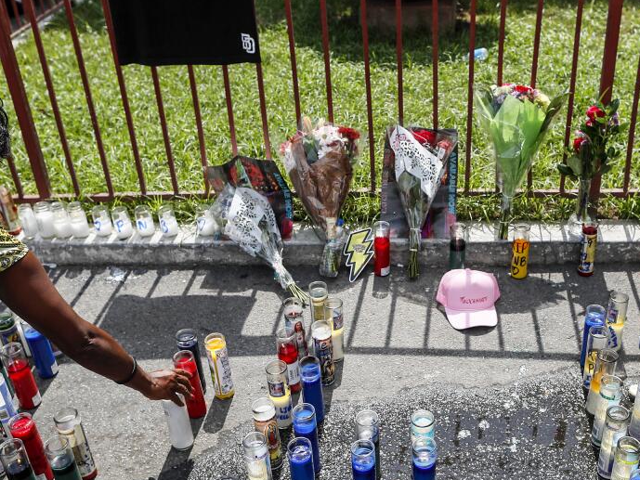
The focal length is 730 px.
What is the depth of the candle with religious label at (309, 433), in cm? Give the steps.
Edge pixels: (309, 403), (315, 472)
True size ≈ 27.1 cm
Apparent size = √((315 - 309)² + (472 - 403)²) = 69 px
Distance = focal length × true size / apparent size = 730 × 27.1 / 69 = 286.7 cm
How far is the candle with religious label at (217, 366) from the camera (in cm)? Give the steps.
Edge pixels: (212, 332), (226, 399)
True size ≈ 31.8 cm
Apparent size = √((226 - 212)² + (399 - 332)²) = 68 px
Distance = focal length × true size / apparent size = 730 × 31.8 / 68 = 341.4 cm
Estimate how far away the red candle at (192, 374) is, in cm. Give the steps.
Edge pixels: (180, 349), (201, 418)
True size ≈ 32.3 cm
Apparent size = √((201 - 180)² + (418 - 349)²) = 72 px
Distance = focal length × true size / apparent size = 730 × 32.3 / 72 = 327.5 cm
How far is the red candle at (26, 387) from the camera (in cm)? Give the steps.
Edge pixels: (15, 358), (33, 409)
True size ≈ 24.9 cm
Apparent size = √((33 - 15)² + (409 - 358)²) = 54 px
Distance = focal length × true size / apparent size = 730 × 24.9 / 54 = 336.6 cm
